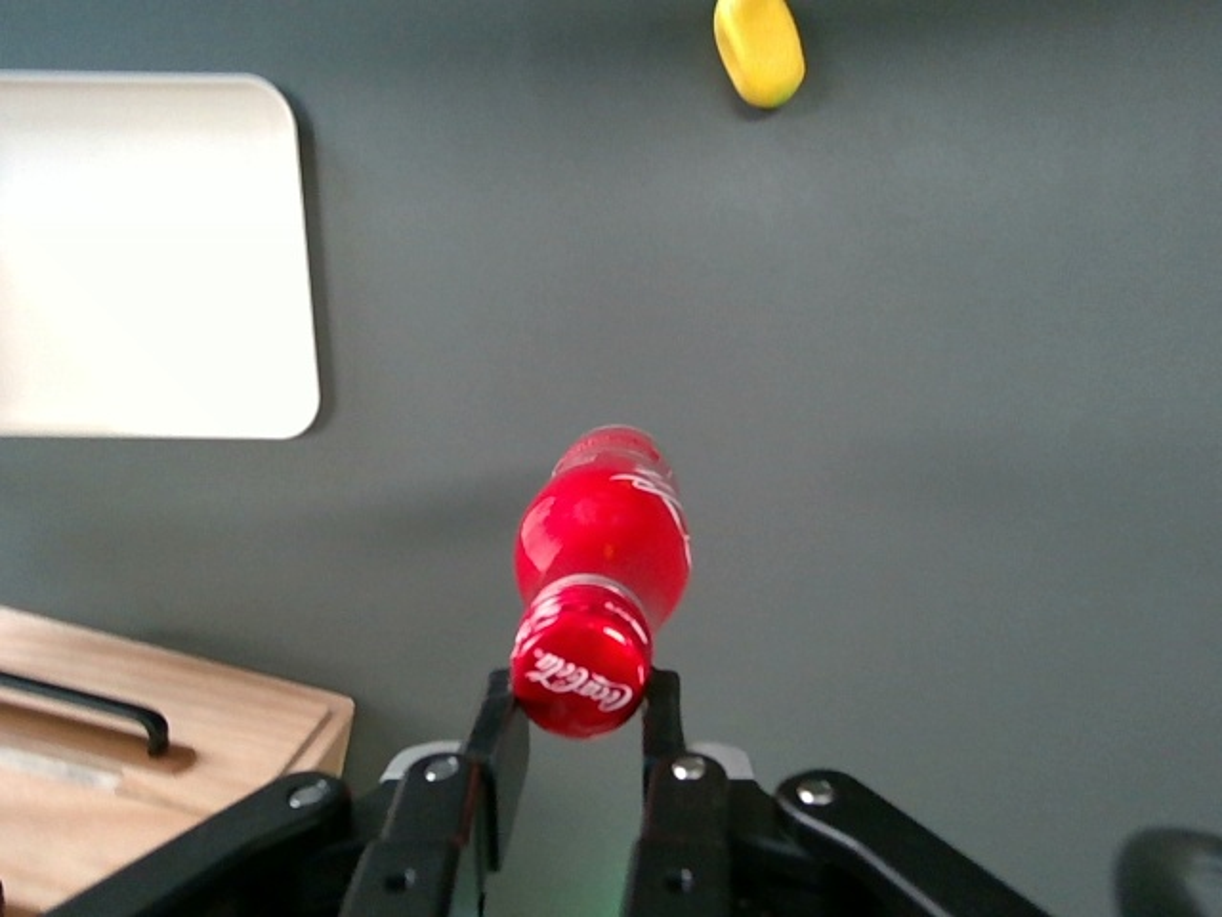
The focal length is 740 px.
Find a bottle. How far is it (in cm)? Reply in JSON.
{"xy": [600, 554], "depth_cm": 16.9}
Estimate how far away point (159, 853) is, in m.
0.09
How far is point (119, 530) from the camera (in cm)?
60.3
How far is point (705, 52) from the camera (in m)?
0.52
